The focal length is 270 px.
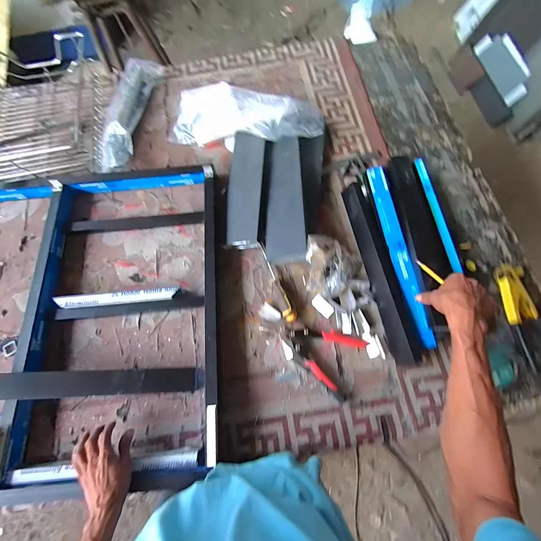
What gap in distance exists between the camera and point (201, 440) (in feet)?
1.838

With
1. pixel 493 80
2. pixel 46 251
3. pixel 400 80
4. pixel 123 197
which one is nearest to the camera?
pixel 46 251

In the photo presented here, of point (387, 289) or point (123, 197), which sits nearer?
point (387, 289)

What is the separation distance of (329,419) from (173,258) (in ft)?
1.720

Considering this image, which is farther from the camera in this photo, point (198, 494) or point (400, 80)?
point (400, 80)

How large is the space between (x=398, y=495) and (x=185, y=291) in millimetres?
1224

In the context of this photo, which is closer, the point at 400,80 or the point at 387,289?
the point at 387,289

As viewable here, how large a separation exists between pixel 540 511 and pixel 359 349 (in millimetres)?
1255

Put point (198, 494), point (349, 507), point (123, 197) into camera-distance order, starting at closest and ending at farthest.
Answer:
point (198, 494) < point (123, 197) < point (349, 507)

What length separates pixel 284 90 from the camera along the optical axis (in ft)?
2.922

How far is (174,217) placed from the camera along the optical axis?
74.9 cm

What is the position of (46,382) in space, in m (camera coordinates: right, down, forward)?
(-0.441, 0.221, 0.536)

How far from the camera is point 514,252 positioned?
2.236 feet

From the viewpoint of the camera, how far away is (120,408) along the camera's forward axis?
0.585 metres

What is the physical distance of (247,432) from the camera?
0.565m

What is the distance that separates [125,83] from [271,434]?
1099 millimetres

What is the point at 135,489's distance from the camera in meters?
0.487

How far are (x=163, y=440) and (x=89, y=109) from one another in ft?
3.092

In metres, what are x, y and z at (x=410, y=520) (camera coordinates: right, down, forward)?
(0.556, 0.996, 1.085)

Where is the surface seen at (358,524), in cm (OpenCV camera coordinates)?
(35.3, 101.2, 108.7)

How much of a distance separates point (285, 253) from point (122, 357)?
0.444 m

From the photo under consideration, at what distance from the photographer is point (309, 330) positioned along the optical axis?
62.9 cm

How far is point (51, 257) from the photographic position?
669mm
